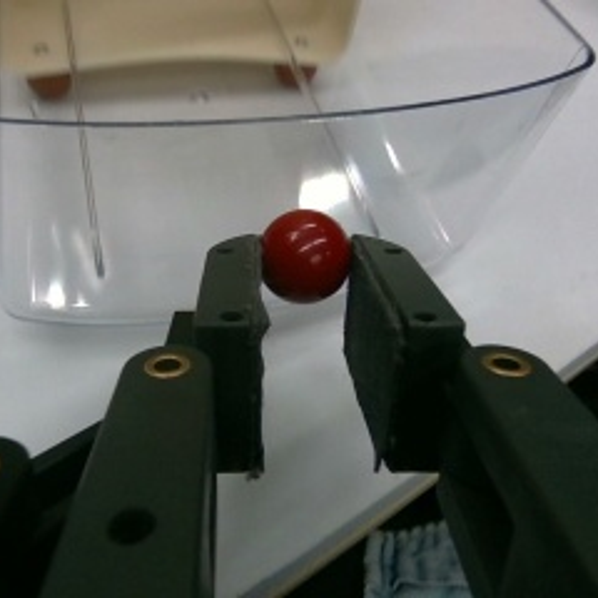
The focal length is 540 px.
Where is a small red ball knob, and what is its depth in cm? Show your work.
Location: (305, 255)
Edges: (306, 210), (306, 302)
Apparent size = 302 - 210 = 92 px
True size ~ 1.8 cm
Depth = focal length * true size / apparent size = 540 * 1.8 / 92 = 10.6 cm
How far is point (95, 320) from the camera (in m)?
0.140
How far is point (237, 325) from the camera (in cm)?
7.6
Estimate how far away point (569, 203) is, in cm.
19.1
